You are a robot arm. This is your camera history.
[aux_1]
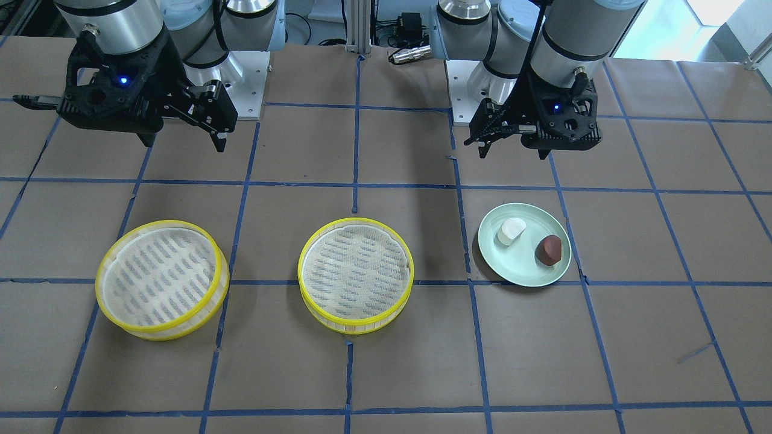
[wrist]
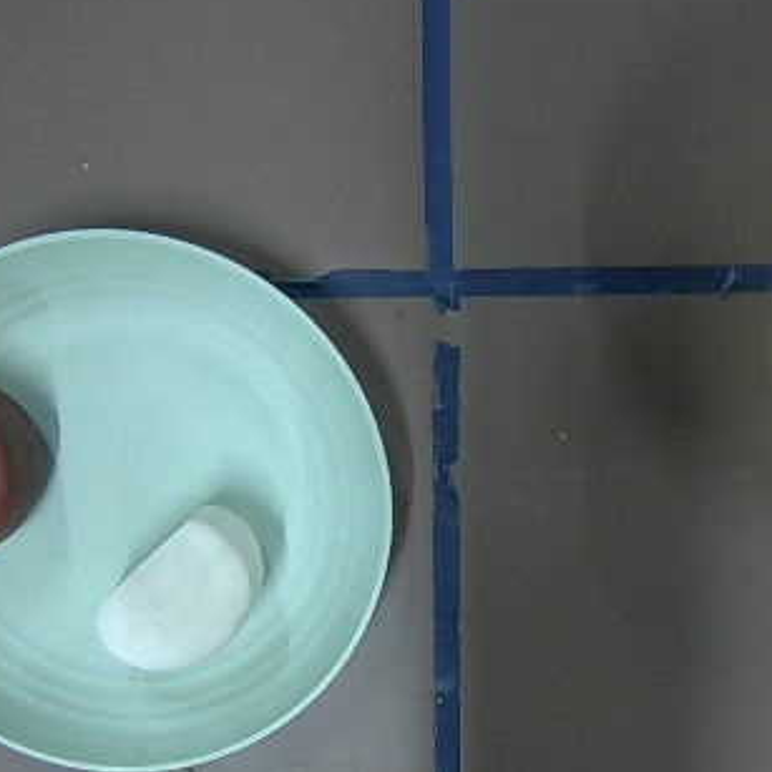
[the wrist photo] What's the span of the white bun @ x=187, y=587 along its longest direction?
6.4 centimetres.
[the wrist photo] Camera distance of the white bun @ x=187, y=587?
That's 41.0 centimetres.
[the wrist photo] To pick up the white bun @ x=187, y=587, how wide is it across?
It's about 4.1 centimetres across.
